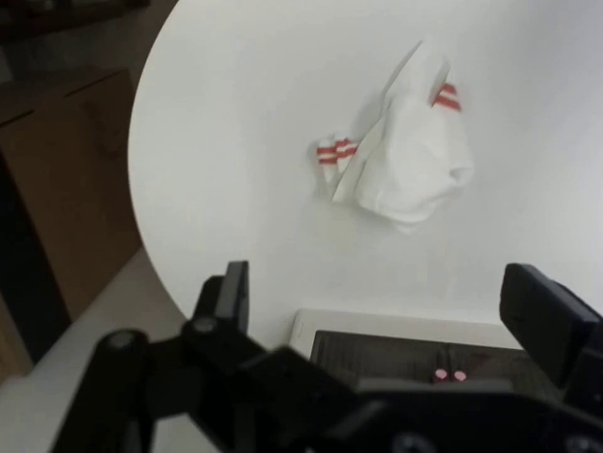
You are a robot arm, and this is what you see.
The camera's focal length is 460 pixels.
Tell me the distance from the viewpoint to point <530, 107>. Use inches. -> 22.2 in
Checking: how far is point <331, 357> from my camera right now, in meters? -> 0.689 m
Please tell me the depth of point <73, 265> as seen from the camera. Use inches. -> 48.8 in
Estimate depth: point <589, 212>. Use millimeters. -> 607 mm
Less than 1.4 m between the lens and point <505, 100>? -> yep
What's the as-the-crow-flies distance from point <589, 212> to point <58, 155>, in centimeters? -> 118.3 cm
